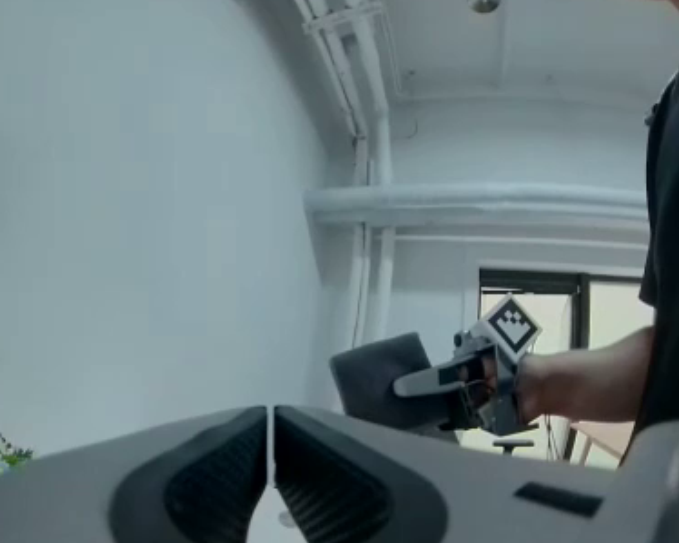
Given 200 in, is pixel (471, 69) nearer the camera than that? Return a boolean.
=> true
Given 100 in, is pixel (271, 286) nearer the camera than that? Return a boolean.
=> true
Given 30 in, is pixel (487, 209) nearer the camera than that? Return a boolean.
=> false
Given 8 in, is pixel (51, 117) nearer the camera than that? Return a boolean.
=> false
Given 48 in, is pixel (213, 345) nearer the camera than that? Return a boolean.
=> true
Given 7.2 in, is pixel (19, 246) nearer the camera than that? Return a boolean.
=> false
